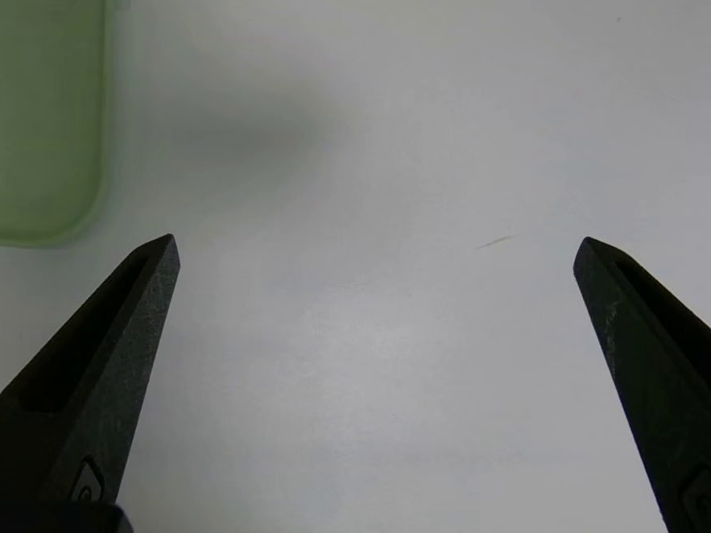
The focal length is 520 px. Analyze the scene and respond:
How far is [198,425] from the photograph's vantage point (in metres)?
0.267

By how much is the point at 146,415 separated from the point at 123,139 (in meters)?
0.138

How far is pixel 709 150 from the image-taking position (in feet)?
1.006

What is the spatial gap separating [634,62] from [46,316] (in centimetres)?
33.1

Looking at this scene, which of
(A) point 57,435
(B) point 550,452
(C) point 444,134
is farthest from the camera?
(B) point 550,452

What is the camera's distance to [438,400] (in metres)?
0.293

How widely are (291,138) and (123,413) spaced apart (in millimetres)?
192

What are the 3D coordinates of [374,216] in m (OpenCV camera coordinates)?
(0.010, -0.026, 0.271)

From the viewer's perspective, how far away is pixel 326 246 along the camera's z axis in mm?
268

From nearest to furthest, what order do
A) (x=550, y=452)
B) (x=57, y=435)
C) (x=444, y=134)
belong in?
(x=57, y=435) → (x=444, y=134) → (x=550, y=452)

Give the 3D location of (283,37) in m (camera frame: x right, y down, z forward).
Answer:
(-0.035, -0.109, 0.250)

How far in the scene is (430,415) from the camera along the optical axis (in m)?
0.294

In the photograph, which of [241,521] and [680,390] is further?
[241,521]

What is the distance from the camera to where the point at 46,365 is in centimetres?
7.7

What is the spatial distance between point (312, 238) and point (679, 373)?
0.200 meters

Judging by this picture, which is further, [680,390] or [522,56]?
[522,56]

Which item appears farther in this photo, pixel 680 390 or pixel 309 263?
pixel 309 263

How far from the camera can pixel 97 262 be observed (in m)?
0.245

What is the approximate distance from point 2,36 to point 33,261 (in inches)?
3.95

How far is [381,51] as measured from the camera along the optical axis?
261 mm

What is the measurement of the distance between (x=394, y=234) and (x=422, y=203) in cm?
2.2

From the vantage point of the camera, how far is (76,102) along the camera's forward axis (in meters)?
0.233

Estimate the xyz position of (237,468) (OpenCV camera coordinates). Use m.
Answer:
(-0.064, 0.108, 0.275)
